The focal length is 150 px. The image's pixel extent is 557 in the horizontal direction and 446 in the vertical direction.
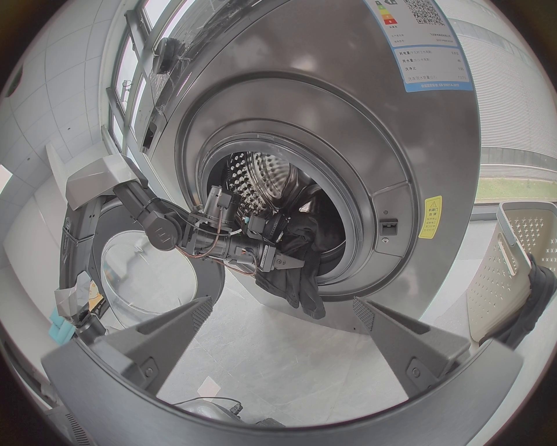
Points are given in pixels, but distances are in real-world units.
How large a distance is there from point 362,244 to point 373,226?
0.109ft

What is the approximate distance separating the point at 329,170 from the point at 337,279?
204 millimetres

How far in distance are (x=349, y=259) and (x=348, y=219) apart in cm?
7.7

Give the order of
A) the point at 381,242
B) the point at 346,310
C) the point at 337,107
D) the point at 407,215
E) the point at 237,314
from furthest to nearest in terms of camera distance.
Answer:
the point at 237,314 → the point at 346,310 → the point at 381,242 → the point at 407,215 → the point at 337,107

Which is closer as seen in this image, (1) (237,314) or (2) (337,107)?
(2) (337,107)

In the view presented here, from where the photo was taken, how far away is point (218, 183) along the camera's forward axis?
1.029 feet

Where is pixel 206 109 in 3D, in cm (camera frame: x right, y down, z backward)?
(-9.6, -15.1, -16.0)

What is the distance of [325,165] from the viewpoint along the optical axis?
5.79 inches

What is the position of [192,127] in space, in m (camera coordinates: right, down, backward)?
(-0.133, -0.146, -0.190)

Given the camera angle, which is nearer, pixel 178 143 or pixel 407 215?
pixel 407 215

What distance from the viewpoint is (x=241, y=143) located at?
17.4 centimetres

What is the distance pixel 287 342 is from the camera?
0.475m

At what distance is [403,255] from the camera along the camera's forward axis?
0.160 m

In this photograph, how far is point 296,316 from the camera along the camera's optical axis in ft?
1.739

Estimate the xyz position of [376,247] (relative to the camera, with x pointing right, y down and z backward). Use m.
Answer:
(0.131, 0.033, -0.180)

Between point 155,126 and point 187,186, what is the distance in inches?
5.79

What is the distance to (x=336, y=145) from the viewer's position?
131mm

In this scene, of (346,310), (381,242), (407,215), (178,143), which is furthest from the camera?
(346,310)

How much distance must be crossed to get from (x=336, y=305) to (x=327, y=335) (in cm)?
24.3

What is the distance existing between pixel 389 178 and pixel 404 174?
15mm

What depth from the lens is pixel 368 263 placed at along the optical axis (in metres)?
0.204

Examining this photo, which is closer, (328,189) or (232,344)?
(328,189)

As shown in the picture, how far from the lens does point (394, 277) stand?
0.186 meters
